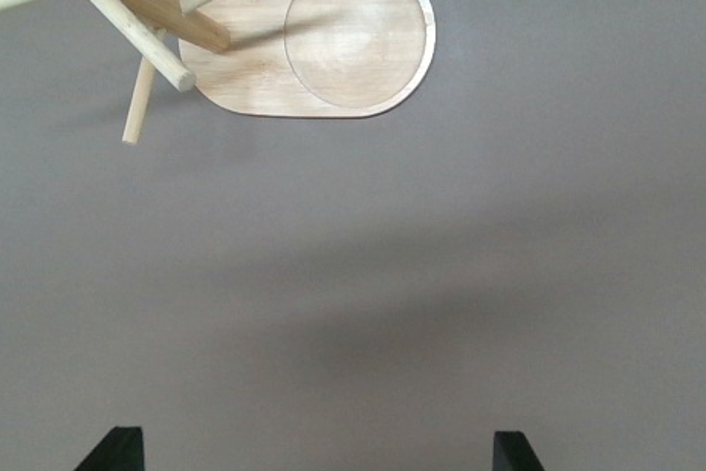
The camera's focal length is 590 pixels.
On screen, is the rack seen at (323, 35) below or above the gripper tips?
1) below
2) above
2
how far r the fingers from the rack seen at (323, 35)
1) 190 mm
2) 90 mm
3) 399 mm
3
